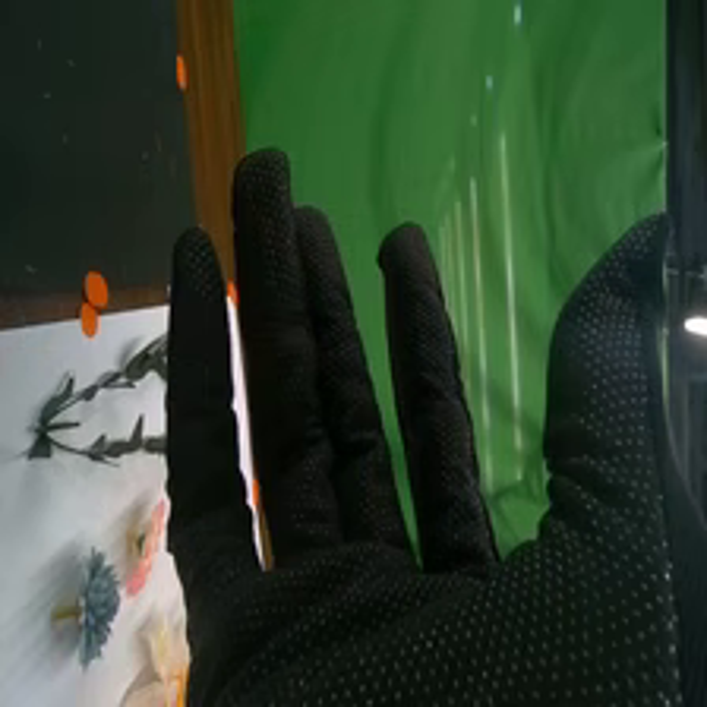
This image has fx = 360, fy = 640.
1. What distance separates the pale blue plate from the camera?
not in the image
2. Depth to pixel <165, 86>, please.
approximately 322 mm
